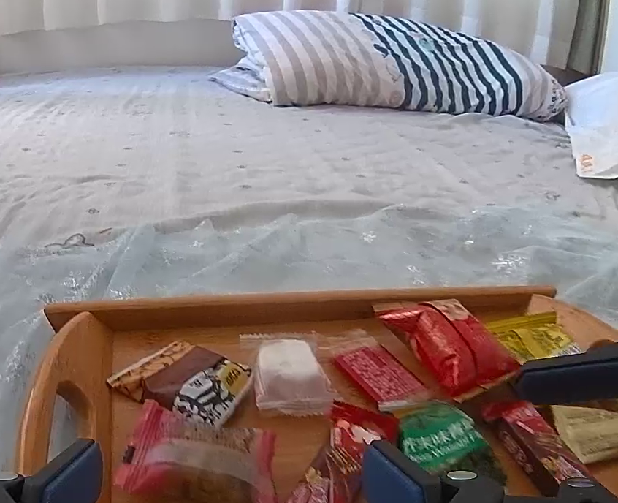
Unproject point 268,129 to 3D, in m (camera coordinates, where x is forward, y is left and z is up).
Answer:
(0.897, 0.064, 0.205)

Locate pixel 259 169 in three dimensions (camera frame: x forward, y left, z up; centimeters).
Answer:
(67.4, 6.0, 10.3)

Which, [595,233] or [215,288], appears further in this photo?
[595,233]

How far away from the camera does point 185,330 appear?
12.92 inches

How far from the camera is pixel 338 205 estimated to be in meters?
0.547

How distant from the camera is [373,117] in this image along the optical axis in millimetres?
1100

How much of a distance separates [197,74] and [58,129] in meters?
0.665

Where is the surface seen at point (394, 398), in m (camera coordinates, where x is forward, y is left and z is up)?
(0.285, -0.047, -0.078)

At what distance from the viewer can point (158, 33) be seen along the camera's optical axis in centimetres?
147.8

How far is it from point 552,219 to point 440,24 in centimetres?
121.2

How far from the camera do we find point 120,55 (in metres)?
1.478

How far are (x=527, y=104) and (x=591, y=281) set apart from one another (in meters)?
1.064

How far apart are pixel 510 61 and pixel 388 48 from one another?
39.1 centimetres

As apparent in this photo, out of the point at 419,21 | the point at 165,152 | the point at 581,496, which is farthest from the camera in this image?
the point at 419,21

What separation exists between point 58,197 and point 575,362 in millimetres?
519

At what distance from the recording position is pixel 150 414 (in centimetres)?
23.0

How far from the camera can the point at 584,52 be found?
172.1 centimetres

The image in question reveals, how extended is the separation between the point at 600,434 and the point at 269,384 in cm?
19.3

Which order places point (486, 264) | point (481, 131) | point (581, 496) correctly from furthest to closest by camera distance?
1. point (481, 131)
2. point (486, 264)
3. point (581, 496)

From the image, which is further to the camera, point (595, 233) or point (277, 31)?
point (277, 31)

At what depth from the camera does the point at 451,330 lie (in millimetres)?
306

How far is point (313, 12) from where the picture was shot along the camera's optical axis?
132.4 centimetres

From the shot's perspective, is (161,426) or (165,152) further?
(165,152)
